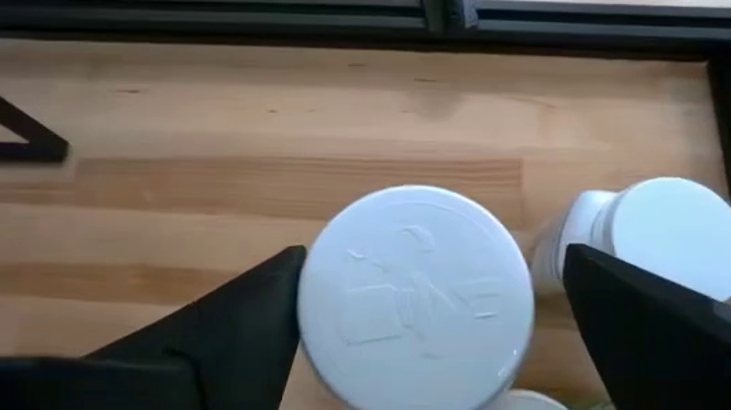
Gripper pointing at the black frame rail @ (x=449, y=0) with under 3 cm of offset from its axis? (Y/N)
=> N
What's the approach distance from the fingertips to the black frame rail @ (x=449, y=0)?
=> 5.7 in
